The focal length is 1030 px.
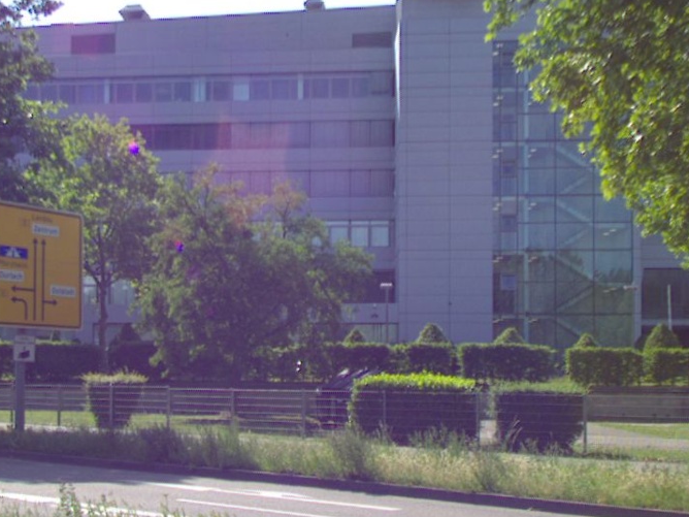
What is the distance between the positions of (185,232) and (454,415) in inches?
688

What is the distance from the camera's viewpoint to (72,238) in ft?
76.5

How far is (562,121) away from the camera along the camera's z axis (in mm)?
16676

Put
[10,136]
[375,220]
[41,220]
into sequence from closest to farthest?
1. [41,220]
2. [10,136]
3. [375,220]

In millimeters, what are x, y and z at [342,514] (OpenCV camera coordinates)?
(-30, 2889, 11863)

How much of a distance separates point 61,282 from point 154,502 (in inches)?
450

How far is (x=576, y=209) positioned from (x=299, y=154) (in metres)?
20.4

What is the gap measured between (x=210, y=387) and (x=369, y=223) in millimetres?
34095

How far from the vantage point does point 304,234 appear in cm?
4086

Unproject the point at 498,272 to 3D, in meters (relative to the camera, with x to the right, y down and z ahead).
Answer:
(10.26, 1.04, 71.73)

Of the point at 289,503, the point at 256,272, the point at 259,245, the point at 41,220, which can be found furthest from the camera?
the point at 259,245

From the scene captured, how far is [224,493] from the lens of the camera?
13.9 m

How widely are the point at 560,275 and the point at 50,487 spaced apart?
2551 inches

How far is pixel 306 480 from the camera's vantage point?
49.4 ft

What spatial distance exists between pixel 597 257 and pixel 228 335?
44.0 metres

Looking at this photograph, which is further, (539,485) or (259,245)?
(259,245)

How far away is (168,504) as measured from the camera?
12.3m

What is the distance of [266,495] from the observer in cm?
1400

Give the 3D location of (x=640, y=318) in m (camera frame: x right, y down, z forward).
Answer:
(19.40, 3.98, 71.40)

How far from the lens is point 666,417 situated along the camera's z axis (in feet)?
146

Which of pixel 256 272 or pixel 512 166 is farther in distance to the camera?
pixel 512 166

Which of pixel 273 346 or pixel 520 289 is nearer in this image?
pixel 273 346

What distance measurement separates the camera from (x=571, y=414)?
23.0 m
